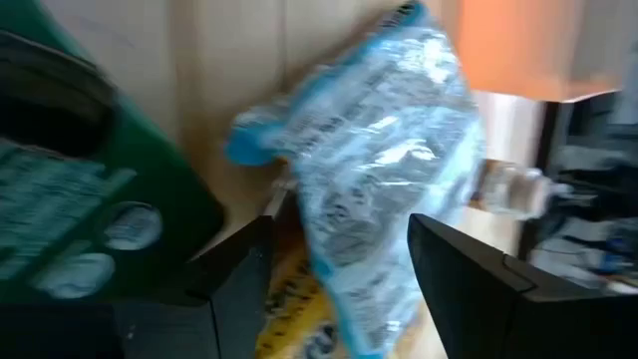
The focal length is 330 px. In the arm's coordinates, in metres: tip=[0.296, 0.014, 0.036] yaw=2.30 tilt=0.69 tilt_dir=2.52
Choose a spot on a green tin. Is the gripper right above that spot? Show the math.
Green tin: pixel (85, 239)
Going straight down, the gripper lands at: (341, 228)
Error right in the image ≈ -0.071 m
Error up in the image ≈ 0.009 m (measured parallel to the ground, though from here the point appears below the landing spot)
Image right, in the arm's axes = (cos(yaw), sin(yaw)) = (cos(2.30), sin(2.30)) = (-0.666, 0.746)
Image up, in the arm's axes = (-sin(yaw), cos(yaw)) = (-0.746, -0.666)
Move = error right · image right + error up · image up = -0.071 · (-0.666, 0.746) + 0.009 · (-0.746, -0.666) = (0.041, -0.059) m
New position = tip + move = (0.296, 0.014) + (0.041, -0.059) = (0.337, -0.045) m
Length of the move = √(0.041² + (-0.059)²) = 0.072 m
Lined up (within 0.02 m)? 0.072 ≥ 0.02, so no
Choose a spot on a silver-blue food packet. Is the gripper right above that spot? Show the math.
Silver-blue food packet: pixel (384, 200)
Going straight down, the gripper lands at: (341, 228)
Error right in the image ≈ 0.021 m
Error up in the image ≈ 0.007 m
Image right, in the arm's axes = (cos(yaw), sin(yaw)) = (cos(2.30), sin(2.30)) = (-0.666, 0.746)
Image up, in the arm's axes = (-sin(yaw), cos(yaw)) = (-0.746, -0.666)
Move = error right · image right + error up · image up = 0.021 · (-0.666, 0.746) + 0.007 · (-0.746, -0.666) = (-0.019, 0.011) m
New position = tip + move = (0.296, 0.014) + (-0.019, 0.011) = (0.277, 0.025) m
Length of the move = √((-0.019)² + 0.011²) = 0.022 m
Lined up (within 0.02 m)? 0.022 ≥ 0.02, so no
